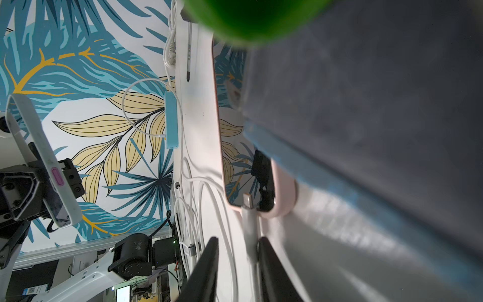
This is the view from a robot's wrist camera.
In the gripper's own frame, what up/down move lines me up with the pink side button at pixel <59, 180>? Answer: down: 3.0 centimetres
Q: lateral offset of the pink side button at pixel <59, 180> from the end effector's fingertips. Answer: left: 20.7 centimetres
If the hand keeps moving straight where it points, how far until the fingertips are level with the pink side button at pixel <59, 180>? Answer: 9.5 centimetres
